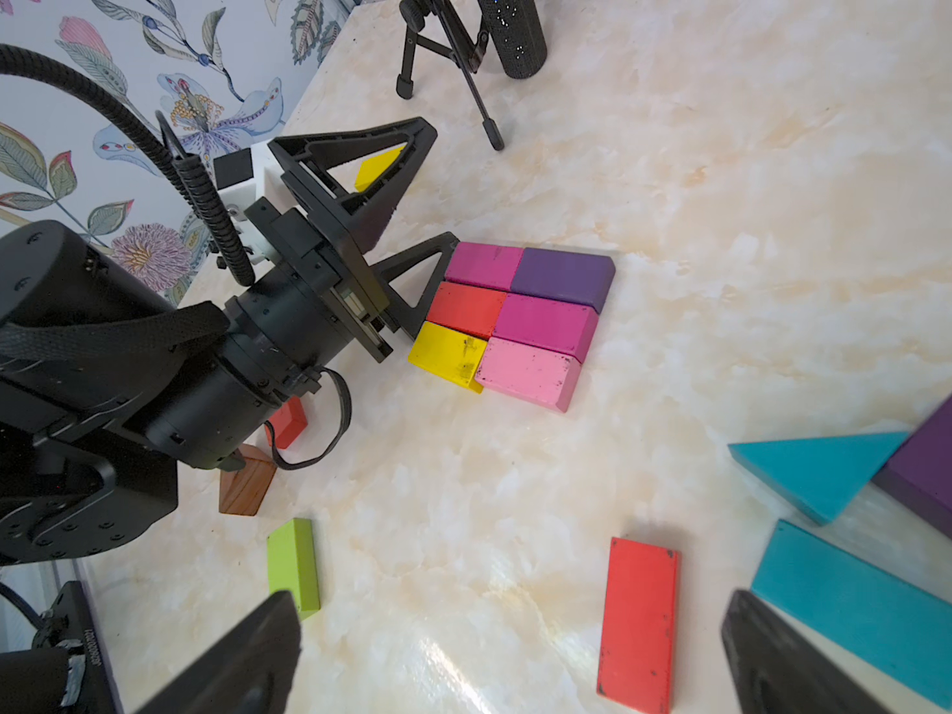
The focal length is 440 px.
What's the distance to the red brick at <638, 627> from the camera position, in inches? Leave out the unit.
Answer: 7.4
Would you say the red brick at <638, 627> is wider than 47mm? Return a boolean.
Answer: False
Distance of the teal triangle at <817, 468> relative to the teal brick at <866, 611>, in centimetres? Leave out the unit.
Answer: 4.8
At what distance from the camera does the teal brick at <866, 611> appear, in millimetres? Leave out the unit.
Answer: 155
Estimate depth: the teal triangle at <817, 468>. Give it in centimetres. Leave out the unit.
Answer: 16.3
